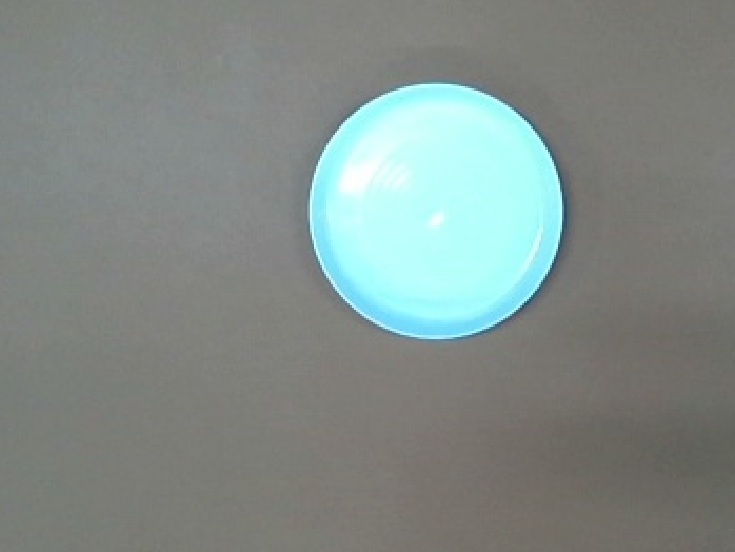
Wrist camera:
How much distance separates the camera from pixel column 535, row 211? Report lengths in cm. 59.6 cm.
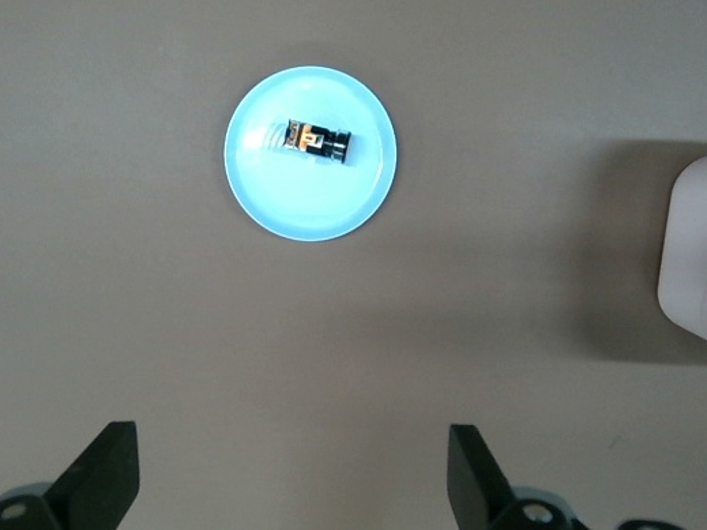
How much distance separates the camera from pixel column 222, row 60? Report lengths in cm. 55.9 cm.
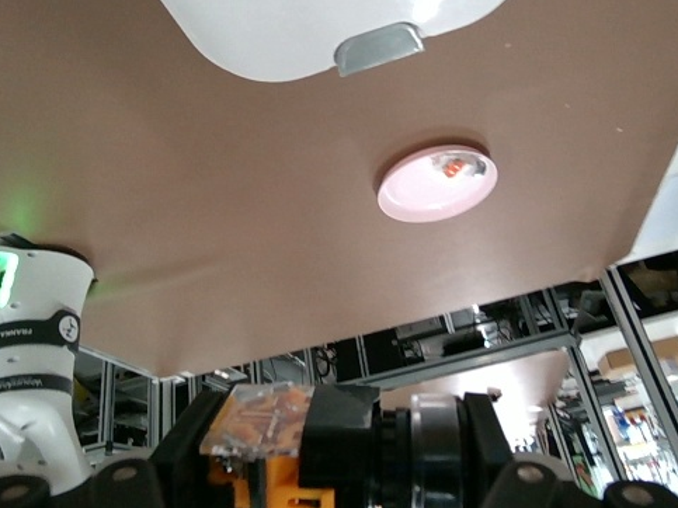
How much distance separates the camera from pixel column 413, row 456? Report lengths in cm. 13.0 cm.
